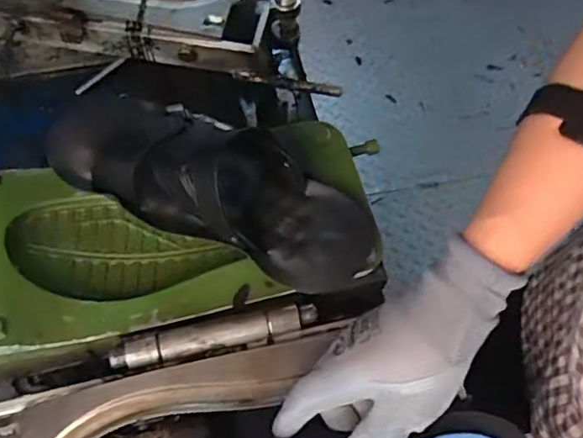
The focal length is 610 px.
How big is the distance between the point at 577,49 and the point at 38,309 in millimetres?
432

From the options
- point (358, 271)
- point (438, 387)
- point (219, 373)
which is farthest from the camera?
point (358, 271)

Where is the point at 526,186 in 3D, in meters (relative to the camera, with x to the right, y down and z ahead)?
(0.140, -0.020, 0.360)

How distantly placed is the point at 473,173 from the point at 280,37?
956mm

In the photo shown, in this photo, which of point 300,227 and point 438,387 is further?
point 300,227

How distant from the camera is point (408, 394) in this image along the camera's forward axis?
0.362 metres

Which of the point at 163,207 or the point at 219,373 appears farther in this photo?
the point at 163,207

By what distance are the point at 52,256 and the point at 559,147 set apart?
41.2 cm

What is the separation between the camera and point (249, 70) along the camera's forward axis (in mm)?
696

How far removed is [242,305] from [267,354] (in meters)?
0.047

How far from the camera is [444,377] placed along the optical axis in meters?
0.360

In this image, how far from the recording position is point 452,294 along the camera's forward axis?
0.359 metres

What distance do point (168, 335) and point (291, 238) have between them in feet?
0.418

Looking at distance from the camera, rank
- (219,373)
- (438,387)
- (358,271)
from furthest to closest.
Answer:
(358,271) → (219,373) → (438,387)

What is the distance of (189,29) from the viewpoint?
26.47 inches

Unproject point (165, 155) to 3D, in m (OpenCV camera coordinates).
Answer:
(-0.100, -0.050, 0.485)

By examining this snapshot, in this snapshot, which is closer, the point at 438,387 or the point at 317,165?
the point at 438,387

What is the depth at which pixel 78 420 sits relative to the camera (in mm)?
442

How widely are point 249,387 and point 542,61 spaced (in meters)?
1.667

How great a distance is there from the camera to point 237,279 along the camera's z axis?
51.0 cm

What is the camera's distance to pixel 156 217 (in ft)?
1.725

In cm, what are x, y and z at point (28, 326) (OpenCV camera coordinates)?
(-20.4, 8.4, 47.2)

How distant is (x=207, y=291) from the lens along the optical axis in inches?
19.97
